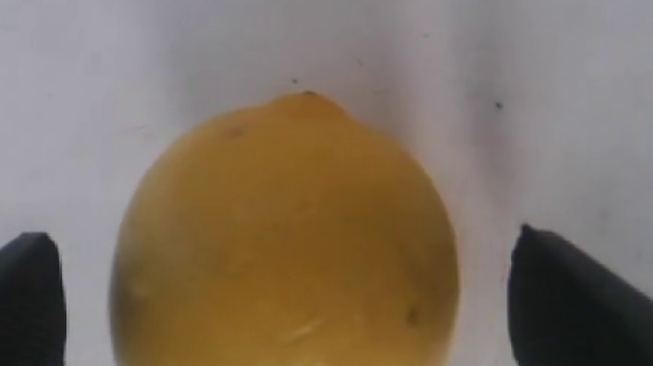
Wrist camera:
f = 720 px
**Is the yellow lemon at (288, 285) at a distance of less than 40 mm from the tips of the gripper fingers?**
Yep

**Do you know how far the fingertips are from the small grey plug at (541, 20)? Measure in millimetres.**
Not in frame

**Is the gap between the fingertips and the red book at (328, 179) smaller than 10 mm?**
Not in this picture

